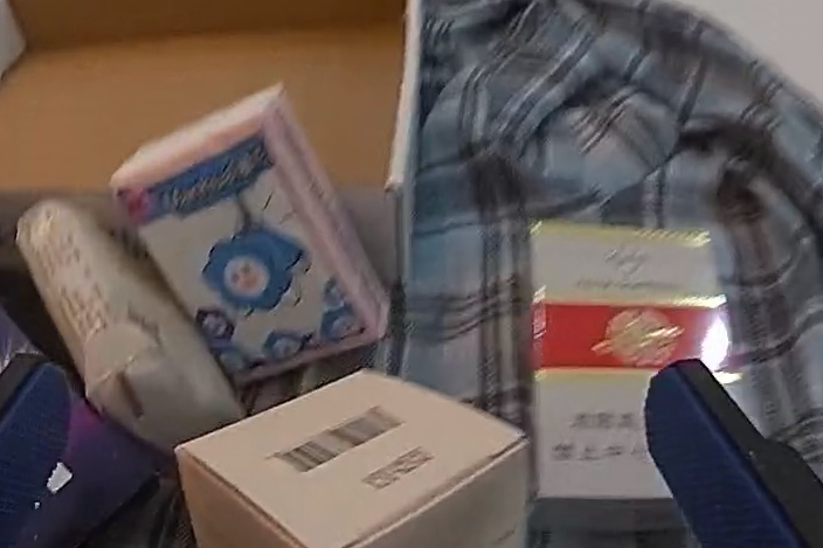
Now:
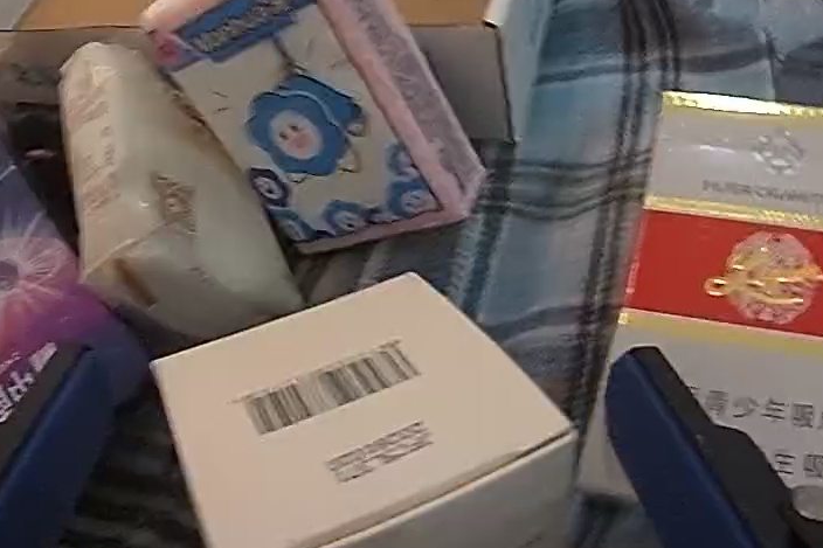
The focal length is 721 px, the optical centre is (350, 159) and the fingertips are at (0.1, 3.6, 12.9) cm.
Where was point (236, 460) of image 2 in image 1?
[289, 491]
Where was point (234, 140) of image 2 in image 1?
[187, 285]
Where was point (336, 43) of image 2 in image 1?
[286, 199]
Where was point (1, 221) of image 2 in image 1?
out of view
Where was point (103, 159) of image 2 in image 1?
[92, 293]
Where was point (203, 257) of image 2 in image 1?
[183, 375]
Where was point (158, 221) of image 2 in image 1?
[149, 342]
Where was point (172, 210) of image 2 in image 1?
[155, 336]
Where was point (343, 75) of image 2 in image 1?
[291, 224]
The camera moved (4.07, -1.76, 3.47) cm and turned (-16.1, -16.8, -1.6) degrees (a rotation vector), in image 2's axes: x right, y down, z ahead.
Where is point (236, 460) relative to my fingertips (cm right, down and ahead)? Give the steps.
In image 1: (289, 491)
Lens distortion: significant, but it mostly cancels in the depth
Without the rotation = (289, 491) rotated by (16.1, 16.8, 1.6) degrees = (494, 272)
Parallax in x = 494 - 236 = 258 px
Pixels from centre = 494 - 350 = 144 px
Depth = (focal length * move right - pixels from centre * move ahead) / parallax = (721 * 4.07 - 144 * 3.47) / 258 = (2934.47 - 499.68) / 258 = 2434.79 / 258 = 9.4 cm
Right of the camera: about -1.6 cm
Down from the camera: about 4.2 cm
From the fingertips = (right, down, depth) - fingertips = (-1.6, 4.2, 9.4) - (0.1, 3.6, 12.9) = (-1.7, 0.6, -3.5) cm
Between the fingers? maybe
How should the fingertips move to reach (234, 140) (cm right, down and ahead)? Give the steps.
In image 1: (187, 285)
Lens distortion: small
Without the rotation = (187, 285) rotated by (16.1, 16.8, 1.6) degrees = (402, 77)
Parallax in x = 402 - 234 = 168 px
Pixels from centre = 402 - 350 = 52 px
Depth = (focal length * move right - pixels from centre * move ahead) / parallax = (721 * 4.07 - 52 * 3.47) / 168 = (2934.47 - 180.44) / 168 = 2754.03 / 168 = 16.4 cm
Right of the camera = (x - centre x) * depth / focal length = (234 - 350) * 16.4 / 721 = -2.6 cm
Down from the camera = (y - centre y) * depth / focal length = (140 - 159) * 16.4 / 721 = -0.4 cm
From the fingertips = (right, down, depth) - fingertips = (-2.6, -0.4, 16.4) - (0.1, 3.6, 12.9) = (-2.7, -4.0, 3.5) cm
Between the fingers? no
